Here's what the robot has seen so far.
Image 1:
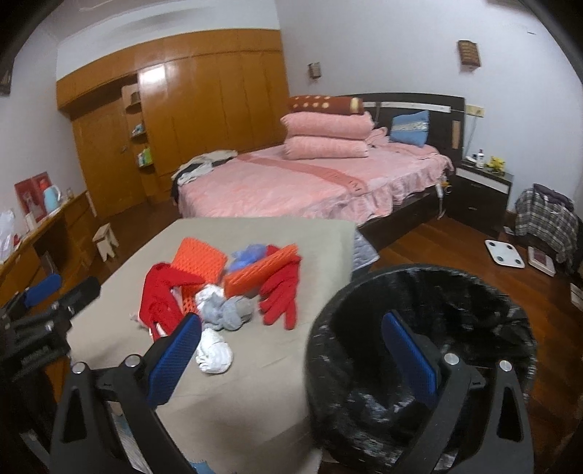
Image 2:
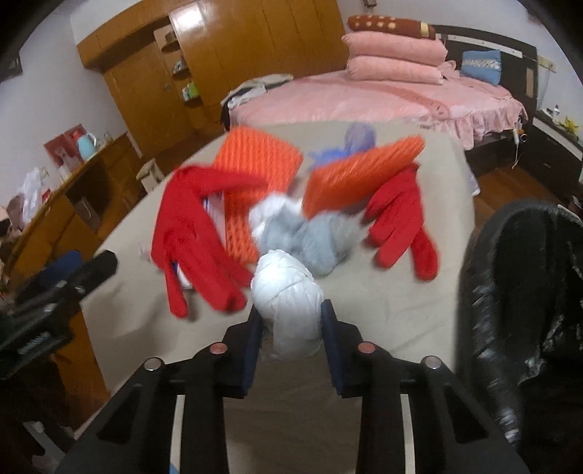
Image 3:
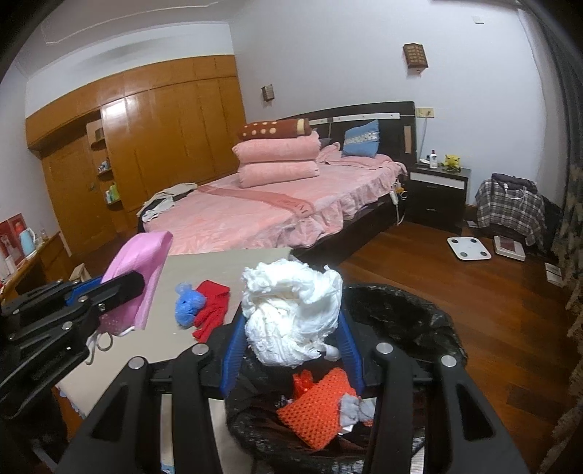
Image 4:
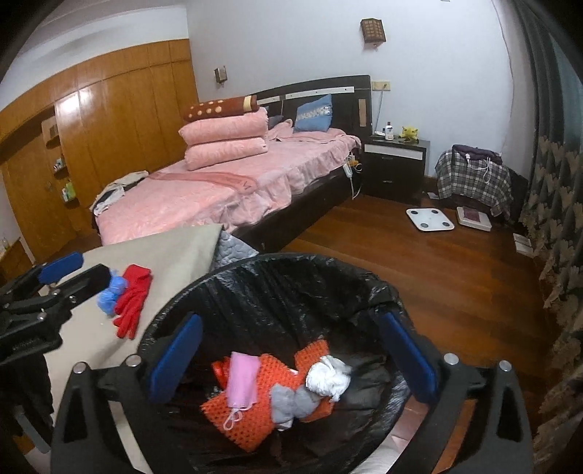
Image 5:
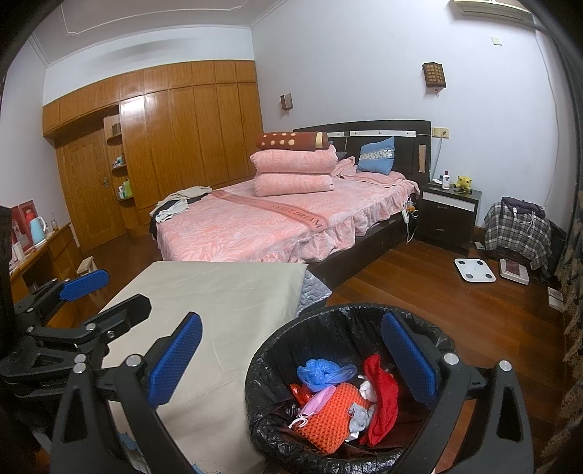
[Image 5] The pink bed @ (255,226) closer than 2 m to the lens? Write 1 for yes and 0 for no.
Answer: 1
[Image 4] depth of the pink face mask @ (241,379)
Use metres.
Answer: 0.3 m.
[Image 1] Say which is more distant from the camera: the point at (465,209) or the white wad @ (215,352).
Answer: The point at (465,209).
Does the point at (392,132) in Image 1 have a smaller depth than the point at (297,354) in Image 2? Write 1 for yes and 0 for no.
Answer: 0
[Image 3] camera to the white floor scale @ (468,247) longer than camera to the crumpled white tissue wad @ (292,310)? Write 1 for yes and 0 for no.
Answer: 1
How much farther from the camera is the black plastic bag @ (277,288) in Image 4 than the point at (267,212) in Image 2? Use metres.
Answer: 0.2 m.
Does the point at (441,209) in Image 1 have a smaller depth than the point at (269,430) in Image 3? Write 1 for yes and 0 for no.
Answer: 0
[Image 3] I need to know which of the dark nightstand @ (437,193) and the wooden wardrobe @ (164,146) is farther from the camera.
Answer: The wooden wardrobe.
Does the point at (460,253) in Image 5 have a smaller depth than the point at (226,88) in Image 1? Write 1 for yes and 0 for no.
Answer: 1
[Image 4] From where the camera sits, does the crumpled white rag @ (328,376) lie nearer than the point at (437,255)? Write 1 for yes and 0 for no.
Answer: 1
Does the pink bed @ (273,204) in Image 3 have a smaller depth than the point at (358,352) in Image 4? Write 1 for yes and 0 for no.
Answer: 0
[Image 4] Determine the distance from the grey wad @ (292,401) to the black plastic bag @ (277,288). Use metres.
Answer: 0.2 m.
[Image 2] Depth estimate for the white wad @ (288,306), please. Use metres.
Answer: 0.1 m.
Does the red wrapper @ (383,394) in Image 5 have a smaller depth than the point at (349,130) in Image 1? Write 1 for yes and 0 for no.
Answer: 1
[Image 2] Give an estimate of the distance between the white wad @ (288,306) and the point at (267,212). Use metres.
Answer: 0.1 m.
